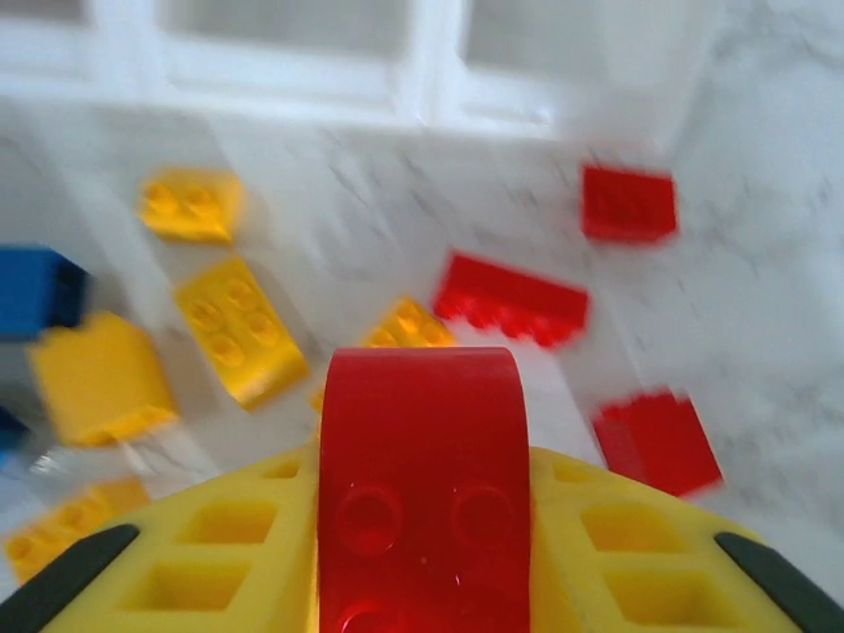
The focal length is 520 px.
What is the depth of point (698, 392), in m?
0.25
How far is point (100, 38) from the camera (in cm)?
19.6
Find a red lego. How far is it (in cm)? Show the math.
Position in the image: (422, 489)
Endpoints: (319, 490), (530, 490)
Apparent span = 530 - 319 = 211 px
Actual span: about 3.2 cm
Depth = focal length * actual span / apparent span = 520 * 3.2 / 211 = 7.9 cm
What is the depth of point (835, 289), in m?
0.28
